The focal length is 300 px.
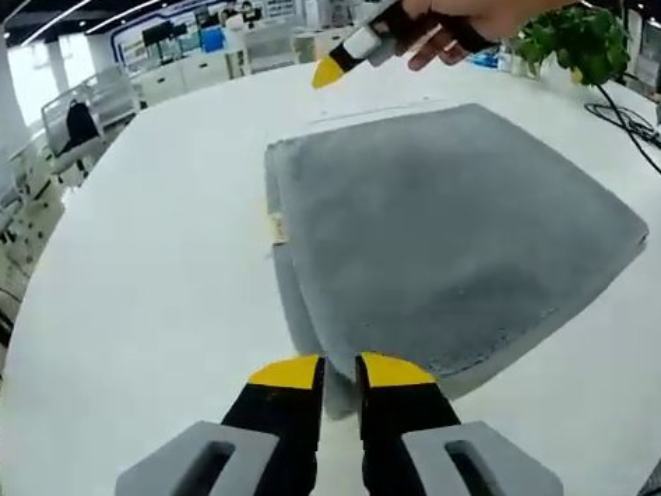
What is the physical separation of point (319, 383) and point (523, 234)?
0.713 feet

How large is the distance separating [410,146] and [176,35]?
6.381 metres

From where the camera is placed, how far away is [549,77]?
67.3 centimetres

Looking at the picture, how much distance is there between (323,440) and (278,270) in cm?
12.7

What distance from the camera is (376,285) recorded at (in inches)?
7.91

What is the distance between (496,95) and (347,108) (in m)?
0.348

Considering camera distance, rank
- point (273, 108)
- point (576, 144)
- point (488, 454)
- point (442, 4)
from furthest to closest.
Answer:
point (273, 108)
point (576, 144)
point (442, 4)
point (488, 454)

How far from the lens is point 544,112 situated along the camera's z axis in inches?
17.26

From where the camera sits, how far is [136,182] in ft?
1.219

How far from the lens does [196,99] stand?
70.8 centimetres

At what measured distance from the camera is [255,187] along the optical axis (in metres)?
0.310

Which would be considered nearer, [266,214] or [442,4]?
[442,4]

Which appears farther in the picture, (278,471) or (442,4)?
(442,4)

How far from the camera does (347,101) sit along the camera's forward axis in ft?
1.665

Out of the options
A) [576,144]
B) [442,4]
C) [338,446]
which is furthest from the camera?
[576,144]

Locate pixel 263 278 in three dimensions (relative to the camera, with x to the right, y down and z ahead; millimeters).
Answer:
(-50, 23, 216)

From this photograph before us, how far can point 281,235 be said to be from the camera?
24.9cm

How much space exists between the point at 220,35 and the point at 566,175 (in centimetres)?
371.5

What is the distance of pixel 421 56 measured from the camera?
9.40 inches

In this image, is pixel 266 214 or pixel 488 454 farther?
pixel 266 214

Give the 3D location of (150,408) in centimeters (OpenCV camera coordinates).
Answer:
(-11.7, 10.5, 14.4)

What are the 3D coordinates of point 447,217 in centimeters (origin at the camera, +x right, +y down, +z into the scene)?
(10.1, -2.6, 24.2)

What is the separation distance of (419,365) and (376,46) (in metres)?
0.251
